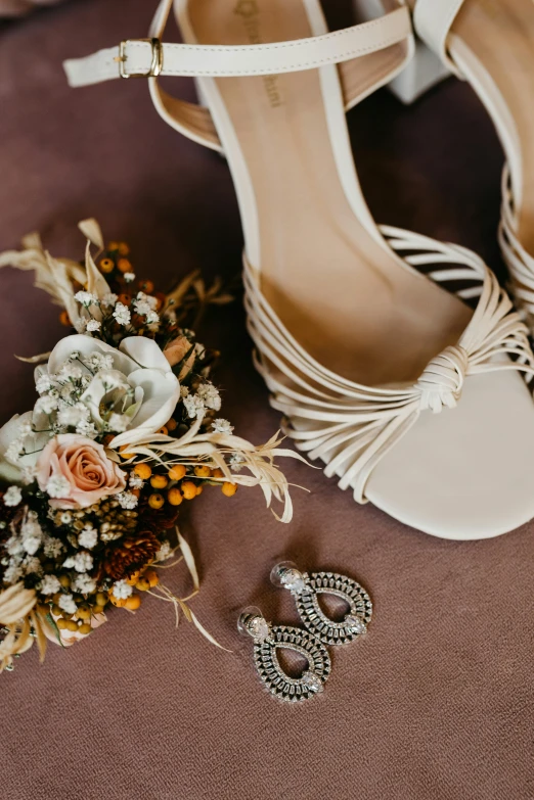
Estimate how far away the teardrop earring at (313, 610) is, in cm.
29.2
